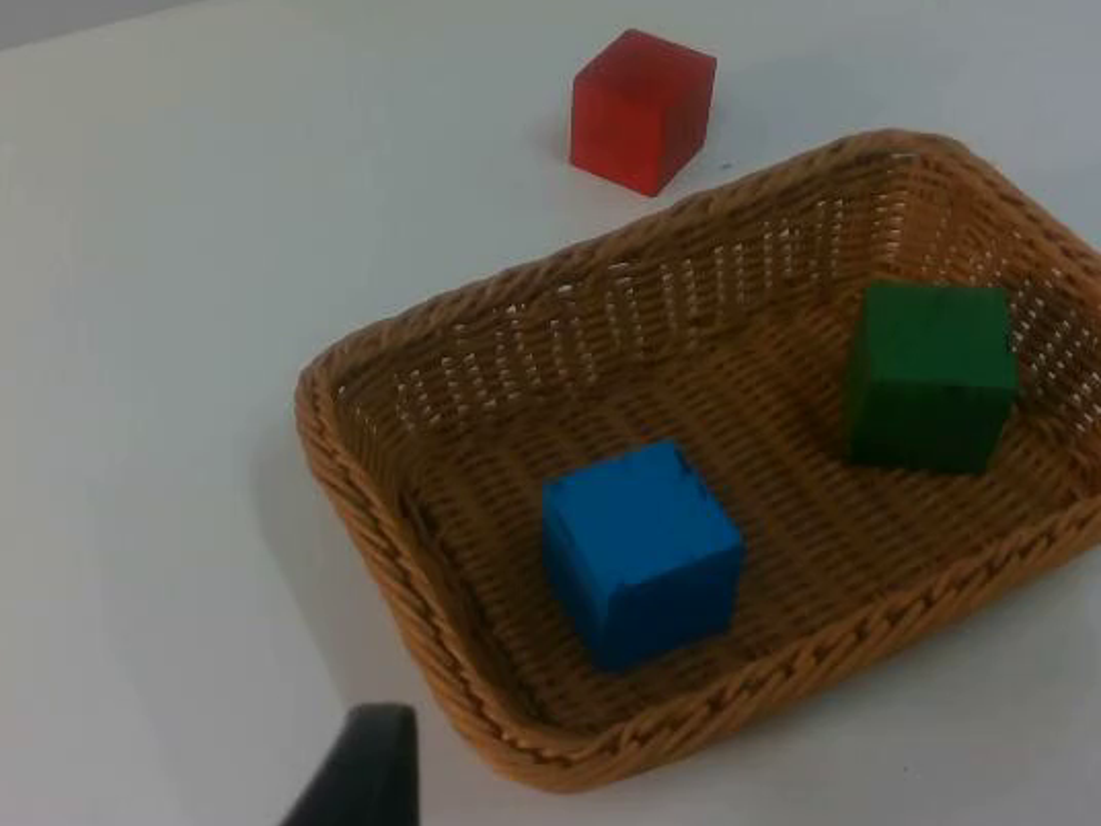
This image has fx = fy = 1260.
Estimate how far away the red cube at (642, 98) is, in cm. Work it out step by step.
Real span: about 6.7 cm
Edges: (614, 181), (663, 41)
Span in the image = sqrt((663 - 614)^2 + (181 - 41)^2) = 148 px
Distance from the camera = focal length * real span / span in the image = 1260 * 6.7 / 148 = 57.0 cm
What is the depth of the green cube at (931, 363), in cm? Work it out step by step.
Real span: about 6.7 cm
Edges: (926, 468), (936, 286)
Span in the image = sqrt((936 - 926)^2 + (468 - 286)^2) = 182 px
Distance from the camera = focal length * real span / span in the image = 1260 * 6.7 / 182 = 46.4 cm
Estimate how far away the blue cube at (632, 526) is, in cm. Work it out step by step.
Real span: about 6.8 cm
Edges: (607, 460), (679, 646)
Span in the image = sqrt((679 - 607)^2 + (646 - 460)^2) = 199 px
Distance from the camera = focal length * real span / span in the image = 1260 * 6.8 / 199 = 43.1 cm
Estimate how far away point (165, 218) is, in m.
0.609
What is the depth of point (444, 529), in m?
0.470
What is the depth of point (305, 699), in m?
0.439
